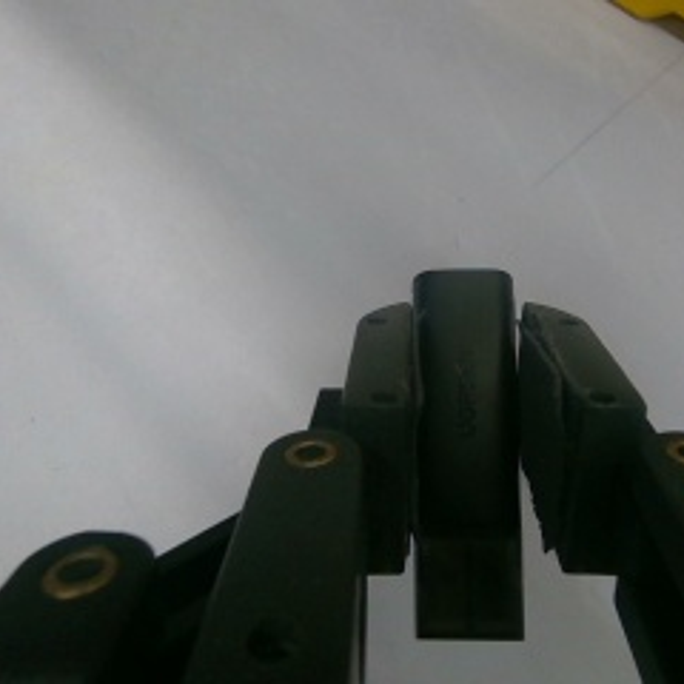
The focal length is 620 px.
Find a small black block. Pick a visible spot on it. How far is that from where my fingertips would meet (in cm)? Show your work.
Where the fingertips would meet: pixel (466, 377), depth ≈ 11.2 cm
Small black block: pixel (465, 428), depth ≈ 9.4 cm
Forward = object depth - fingertip depth = 9.4 - 11.2 = -1.8 cm
Right of the fingertips ≈ -0.2 cm
Down from the fingertips ≈ 0.7 cm
Straight-line distance = √(forward² + right² + down²) = √((-1.8)² + (-0.2)² + 0.7²) = 1.9 cm
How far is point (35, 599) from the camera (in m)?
0.055
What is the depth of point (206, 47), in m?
0.190
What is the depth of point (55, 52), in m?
0.186
